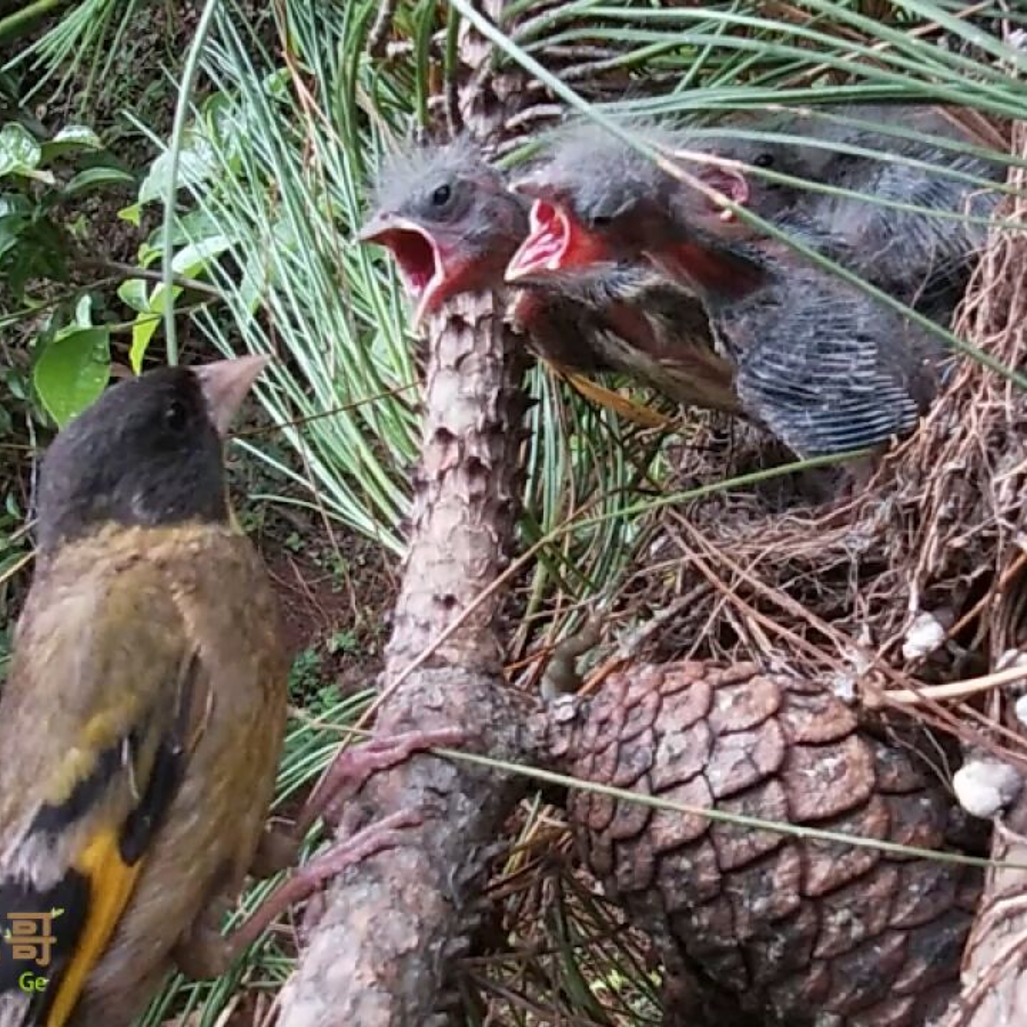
required jaw opening for the pine cone at (769, 879): 0.04 m
